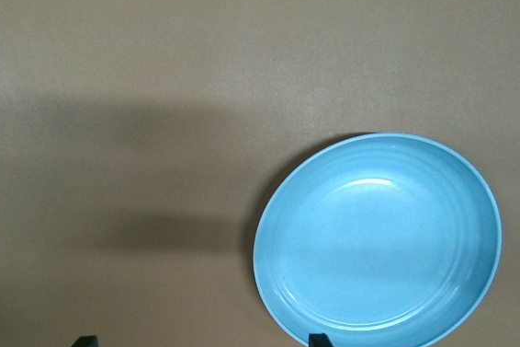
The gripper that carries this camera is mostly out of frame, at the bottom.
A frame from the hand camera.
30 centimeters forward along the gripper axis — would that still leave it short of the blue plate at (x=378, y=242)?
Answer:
nope
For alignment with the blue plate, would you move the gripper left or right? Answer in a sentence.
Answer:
For alignment with the blue plate, the direction of travel is right.
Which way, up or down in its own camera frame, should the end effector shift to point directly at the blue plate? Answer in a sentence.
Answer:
In image space, the end effector points at the blue plate after moving up.
